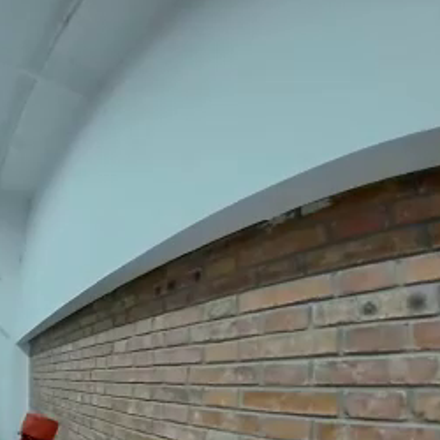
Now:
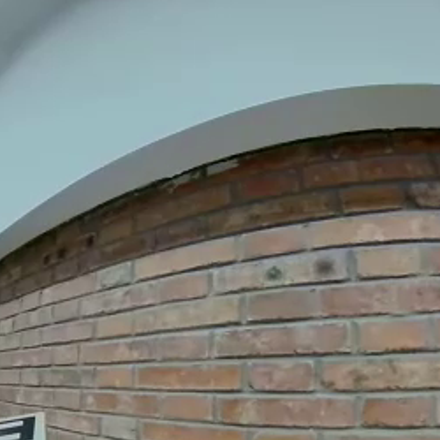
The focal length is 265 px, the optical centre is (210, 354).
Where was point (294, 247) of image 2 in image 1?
[388, 283]
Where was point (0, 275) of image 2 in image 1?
[114, 302]
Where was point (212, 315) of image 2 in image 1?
[311, 346]
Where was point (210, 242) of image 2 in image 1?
[308, 278]
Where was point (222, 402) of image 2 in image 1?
[319, 425]
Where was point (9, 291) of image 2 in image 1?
[123, 316]
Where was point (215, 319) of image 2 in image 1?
[315, 350]
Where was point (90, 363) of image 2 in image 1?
[198, 383]
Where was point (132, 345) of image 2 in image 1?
[238, 370]
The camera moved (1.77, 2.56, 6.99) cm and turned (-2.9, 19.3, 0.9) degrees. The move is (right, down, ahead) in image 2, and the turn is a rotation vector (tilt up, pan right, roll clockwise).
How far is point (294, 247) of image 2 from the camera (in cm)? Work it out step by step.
In image 1: (388, 283)
Lens distortion: too large to triangulate
Depth by eye ~ 41.2 cm
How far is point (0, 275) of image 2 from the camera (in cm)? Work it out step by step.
In image 1: (114, 302)
Lens distortion: too large to triangulate
Depth by eye ~ 80.4 cm
